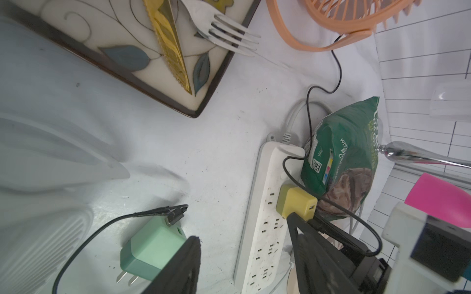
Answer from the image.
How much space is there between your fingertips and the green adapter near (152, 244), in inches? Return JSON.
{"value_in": 4.3}

